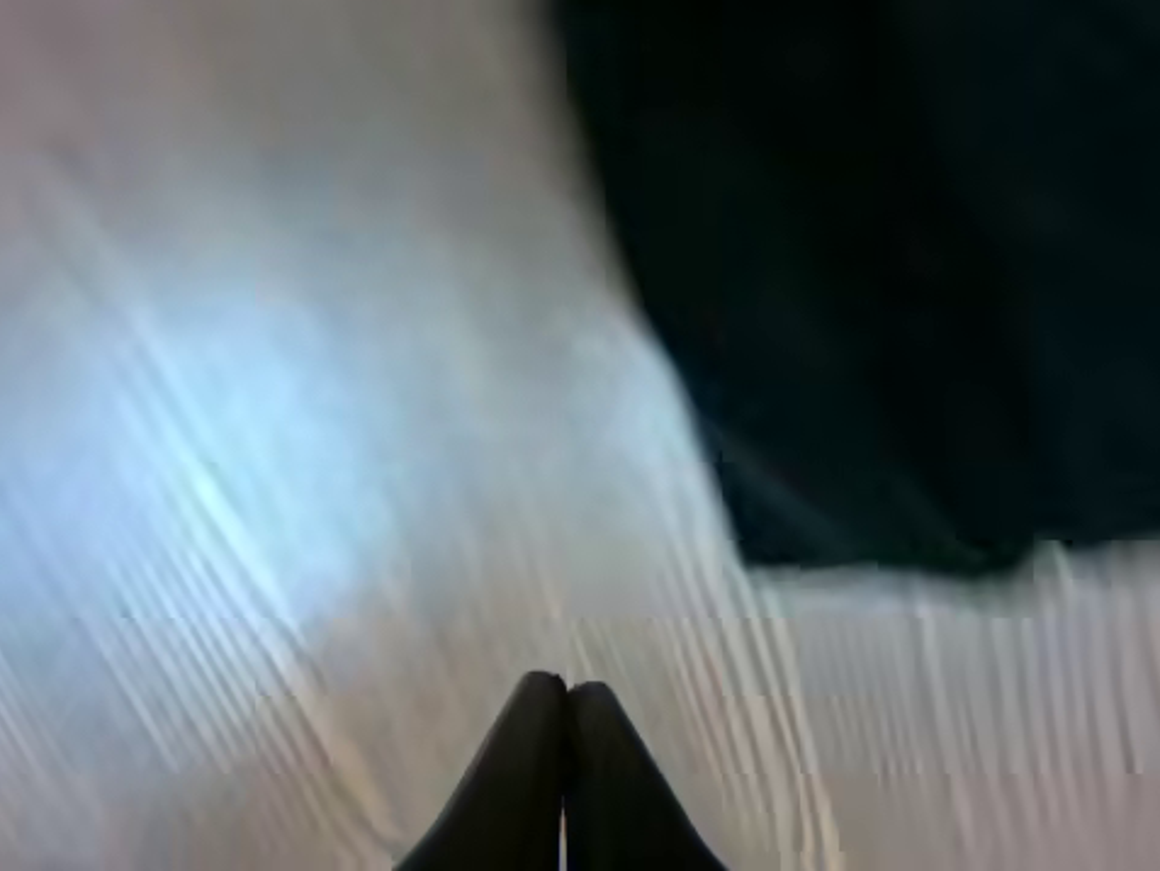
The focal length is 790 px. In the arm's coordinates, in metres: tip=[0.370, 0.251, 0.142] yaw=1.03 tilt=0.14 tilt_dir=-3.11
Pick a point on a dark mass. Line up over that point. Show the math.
Dark mass: pixel (956, 239)
Going straight down, the gripper lands at: (608, 382)
Offset right in the picture ≈ 0.094 m
Offset up in the picture ≈ 0.044 m
Picture right, in the arm's axes = (cos(yaw), sin(yaw)) = (cos(1.03), sin(1.03)) = (0.515, 0.857)
Picture up, in the arm's axes = (-sin(yaw), cos(yaw)) = (-0.857, 0.515)
Move = offset right * picture right + offset up * picture up = 0.094 * (0.515, 0.857) + 0.044 * (-0.857, 0.515) = (0.011, 0.103) m
Target = tip + move = (0.370, 0.251) + (0.011, 0.103) = (0.381, 0.354) m
Length of the move = sqrt(0.011^2 + 0.103^2) = 0.104 m
Lined up already (within 0.02 m)? 0.104 >= 0.02, so no
